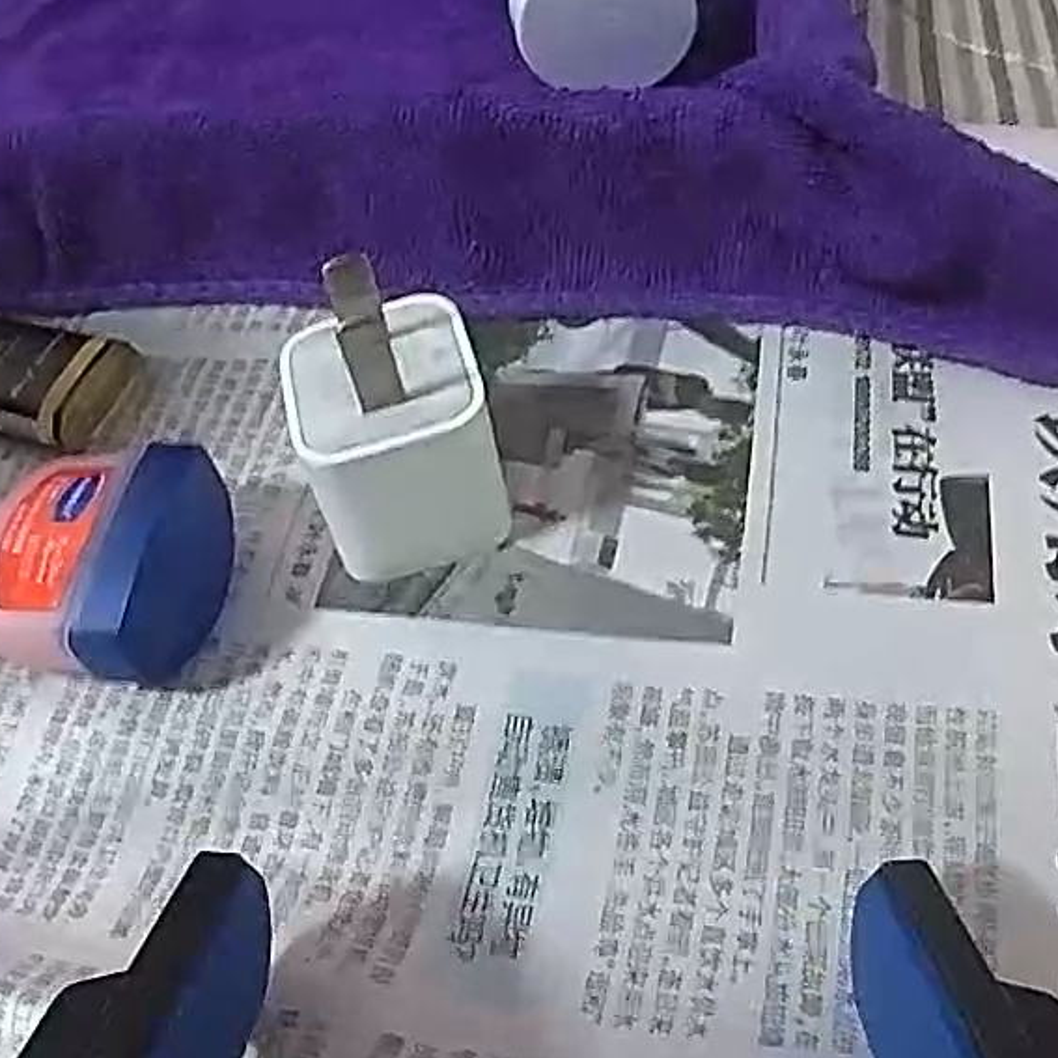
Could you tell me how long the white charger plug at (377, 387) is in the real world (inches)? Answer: 1.8 in
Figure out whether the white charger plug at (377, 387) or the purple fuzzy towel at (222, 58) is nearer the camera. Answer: the white charger plug
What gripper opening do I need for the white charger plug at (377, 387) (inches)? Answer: 1.0 in
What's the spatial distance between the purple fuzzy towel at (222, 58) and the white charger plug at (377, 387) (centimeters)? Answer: 15.7 cm
